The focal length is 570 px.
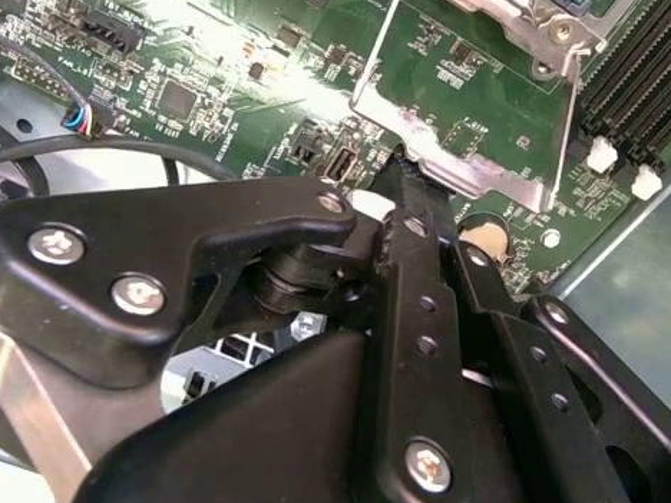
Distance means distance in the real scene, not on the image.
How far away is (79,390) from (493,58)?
0.158 m

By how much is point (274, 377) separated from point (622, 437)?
0.219 ft

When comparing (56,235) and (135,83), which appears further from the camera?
(135,83)

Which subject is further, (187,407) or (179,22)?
(179,22)

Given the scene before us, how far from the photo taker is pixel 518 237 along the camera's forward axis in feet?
0.719

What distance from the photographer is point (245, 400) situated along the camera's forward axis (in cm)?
6.9

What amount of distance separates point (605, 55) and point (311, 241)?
0.417 feet

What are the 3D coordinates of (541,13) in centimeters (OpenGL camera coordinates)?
(6.3, 7.3, -16.6)

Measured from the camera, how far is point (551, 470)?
72 mm

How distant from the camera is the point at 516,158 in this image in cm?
20.0

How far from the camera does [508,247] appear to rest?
21.6 centimetres

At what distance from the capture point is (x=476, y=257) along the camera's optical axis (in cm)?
13.1

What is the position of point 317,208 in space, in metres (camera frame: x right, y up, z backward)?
(-0.003, 0.008, -0.111)

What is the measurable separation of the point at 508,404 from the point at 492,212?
5.38 inches

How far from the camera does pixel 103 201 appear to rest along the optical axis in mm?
83

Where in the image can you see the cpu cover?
(498, 172)

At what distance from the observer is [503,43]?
176 mm
